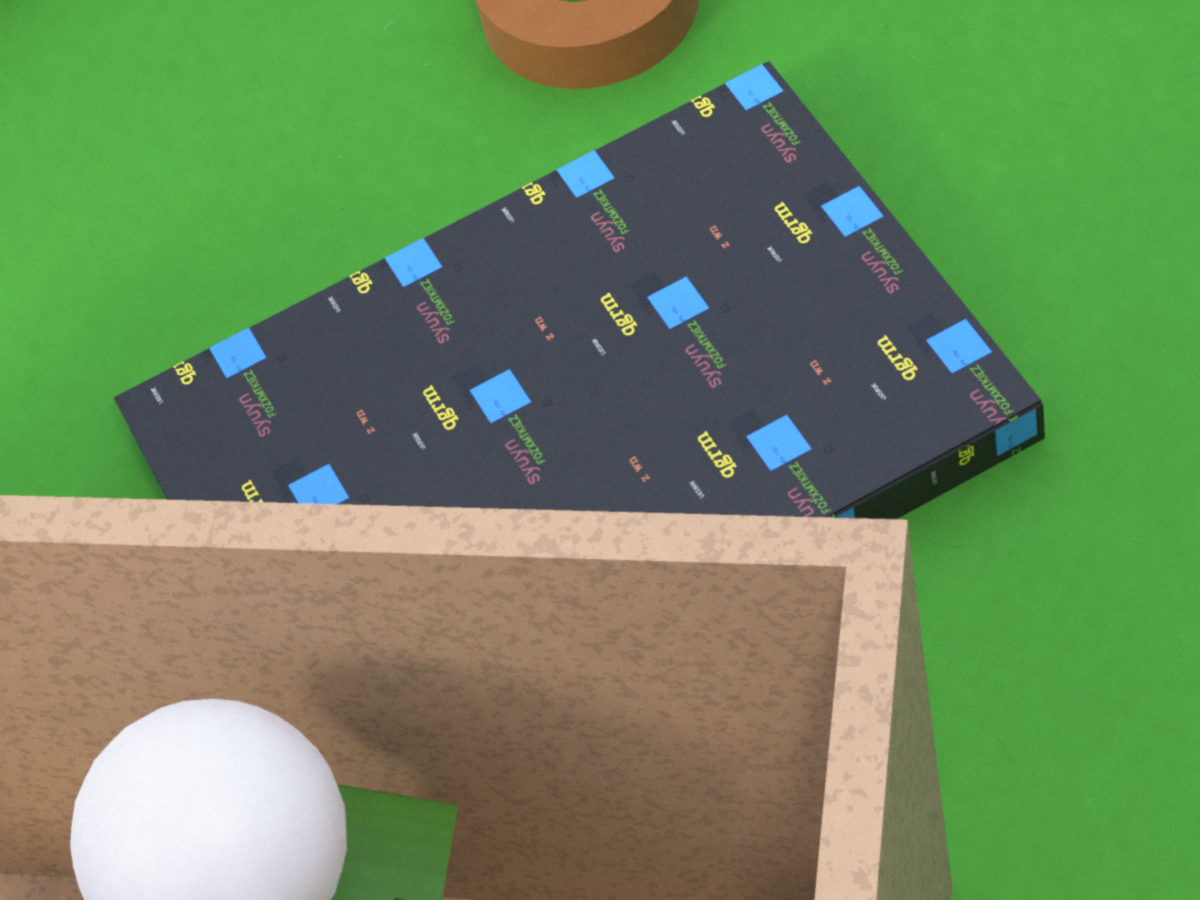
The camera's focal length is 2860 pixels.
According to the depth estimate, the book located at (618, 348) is 30.9 in from the camera.
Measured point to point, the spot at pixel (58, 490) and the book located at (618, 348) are 6.5 in apart.
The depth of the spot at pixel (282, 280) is 33.1 in.
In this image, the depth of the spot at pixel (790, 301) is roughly 30.9 in.
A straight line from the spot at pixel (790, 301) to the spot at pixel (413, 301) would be 4.2 in long.
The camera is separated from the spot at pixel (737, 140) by 32.3 in.
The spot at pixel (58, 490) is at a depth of 31.9 in.
